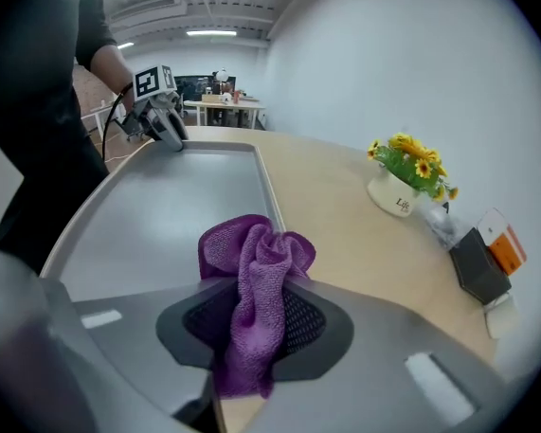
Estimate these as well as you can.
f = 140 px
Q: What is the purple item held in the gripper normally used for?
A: wiping and cleaning surfaces
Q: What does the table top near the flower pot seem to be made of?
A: light wood or wood laminate
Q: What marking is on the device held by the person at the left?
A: It has a square black-and-white marker on it.
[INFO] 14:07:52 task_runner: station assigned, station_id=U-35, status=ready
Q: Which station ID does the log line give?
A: U-35
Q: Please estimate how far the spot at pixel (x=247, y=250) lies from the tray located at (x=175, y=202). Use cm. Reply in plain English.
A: It's about 13.8 cm.
